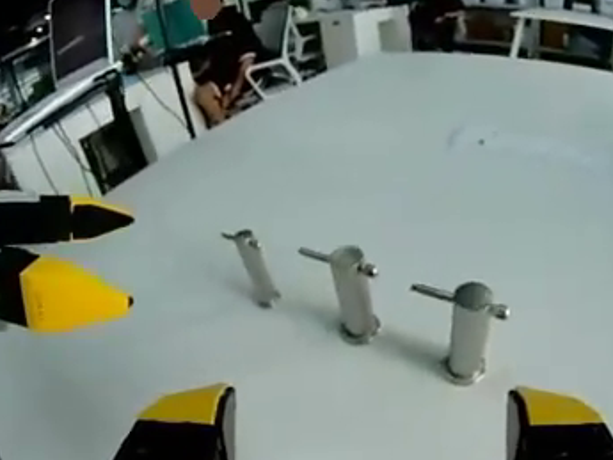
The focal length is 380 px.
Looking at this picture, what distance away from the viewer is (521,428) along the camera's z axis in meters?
0.073

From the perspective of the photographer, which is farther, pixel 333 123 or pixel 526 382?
pixel 333 123

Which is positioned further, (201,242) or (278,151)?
(278,151)

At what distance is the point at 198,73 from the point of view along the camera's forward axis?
7.135ft

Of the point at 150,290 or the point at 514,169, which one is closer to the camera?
the point at 150,290

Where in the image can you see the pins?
(356, 293)

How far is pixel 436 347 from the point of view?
218 millimetres

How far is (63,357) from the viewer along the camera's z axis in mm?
272

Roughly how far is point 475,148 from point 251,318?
1.089 ft

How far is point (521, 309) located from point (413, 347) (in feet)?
0.263

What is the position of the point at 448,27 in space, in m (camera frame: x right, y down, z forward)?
(1.526, -2.274, 3.560)

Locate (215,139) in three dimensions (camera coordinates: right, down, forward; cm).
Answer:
(-16.0, -15.6, 63.2)

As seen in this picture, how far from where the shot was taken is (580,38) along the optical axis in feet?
10.562

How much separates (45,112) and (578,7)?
17.740 ft

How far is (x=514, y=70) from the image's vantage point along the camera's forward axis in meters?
0.710

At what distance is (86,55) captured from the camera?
621 millimetres

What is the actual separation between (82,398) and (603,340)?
1.225 ft

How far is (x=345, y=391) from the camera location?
20.8cm
